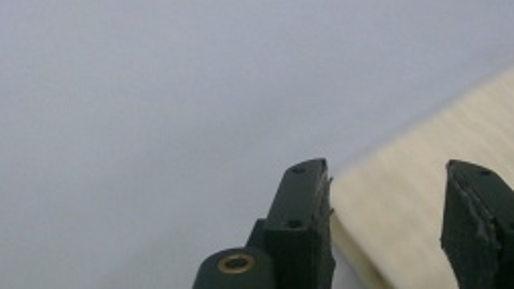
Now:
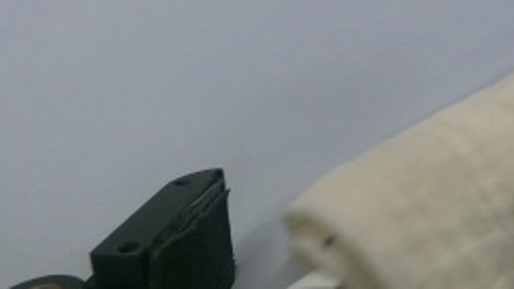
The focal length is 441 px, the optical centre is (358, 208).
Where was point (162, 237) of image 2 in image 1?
on the gripper
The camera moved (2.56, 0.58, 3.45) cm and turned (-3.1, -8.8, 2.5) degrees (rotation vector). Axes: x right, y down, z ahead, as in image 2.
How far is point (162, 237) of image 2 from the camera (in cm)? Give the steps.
Same point in image 1: it moves with the camera, so can't triangulate
Depth ≈ 7.4 cm
